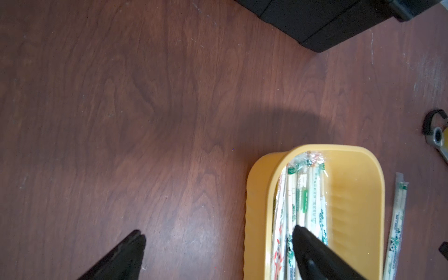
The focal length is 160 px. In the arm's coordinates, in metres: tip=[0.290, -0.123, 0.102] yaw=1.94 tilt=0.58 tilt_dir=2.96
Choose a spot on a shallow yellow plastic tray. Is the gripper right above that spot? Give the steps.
Shallow yellow plastic tray: at (355, 189)
Going straight down, the gripper lands at: (195, 190)
Error right in the picture ≈ 0.203 m
Error up in the picture ≈ -0.006 m
Picture right, in the arm's axes = (cos(yaw), sin(yaw)) = (cos(1.94), sin(1.94)) = (-0.361, 0.933)
Picture up, in the arm's axes = (-sin(yaw), cos(yaw)) = (-0.933, -0.361)
Move = error right * picture right + error up * picture up = 0.203 * (-0.361, 0.933) + (-0.006) * (-0.933, -0.361) = (-0.068, 0.192) m
Target = tip + move = (0.290, -0.123) + (-0.068, 0.192) = (0.222, 0.069) m
Length of the move = sqrt((-0.068)^2 + 0.192^2) = 0.204 m
Lined up (within 0.02 m)? 0.204 >= 0.02, so no
